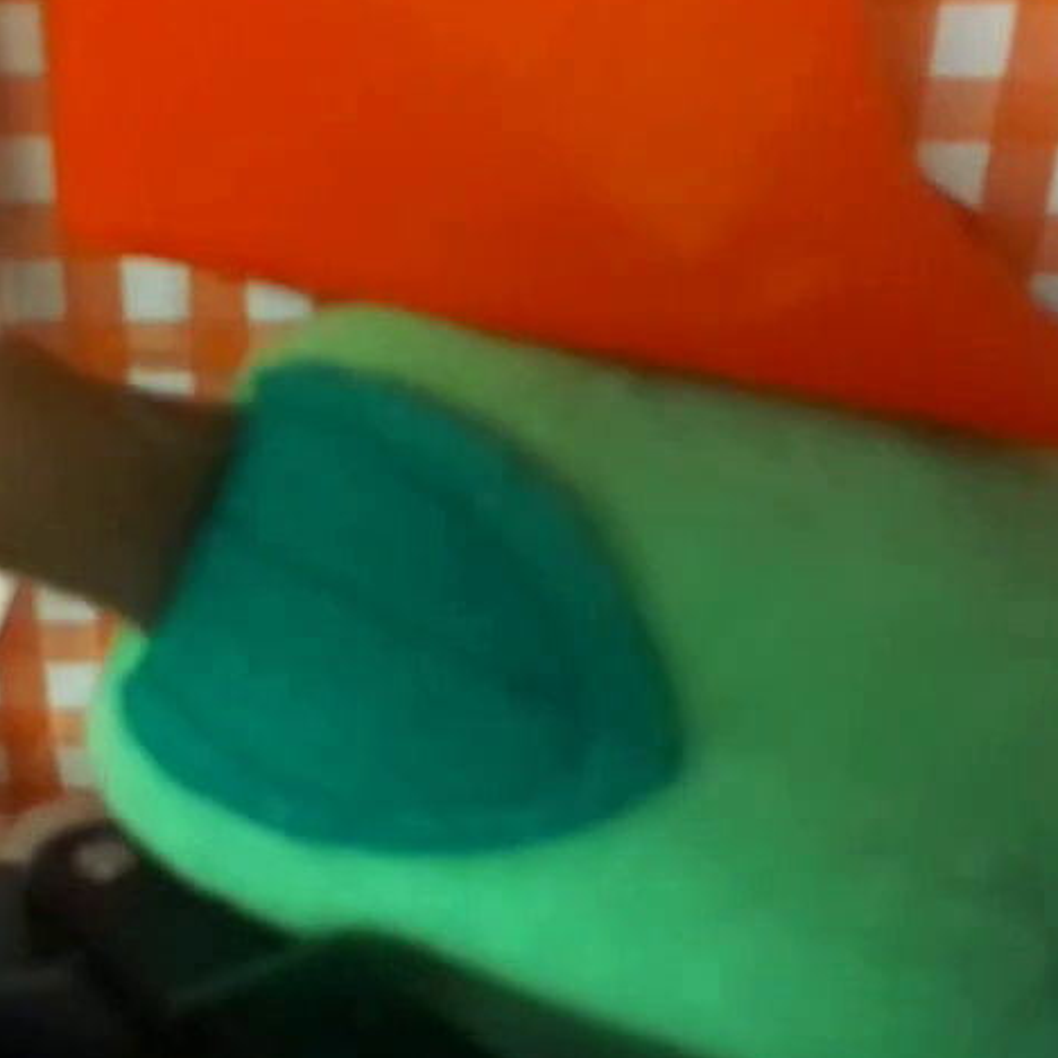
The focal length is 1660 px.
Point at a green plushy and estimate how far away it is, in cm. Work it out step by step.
Location: (842, 830)
Edge pixels: (647, 1044), (749, 394)
Size in pixels = sqrt((749 - 647)^2 + (1044 - 394)^2) = 658 px
Physical size ≈ 4.2 cm
Depth = focal length * physical size / size in pixels = 1660 * 4.2 / 658 = 10.6 cm
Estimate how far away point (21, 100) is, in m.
0.136
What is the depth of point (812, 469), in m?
0.107
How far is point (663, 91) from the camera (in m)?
0.103
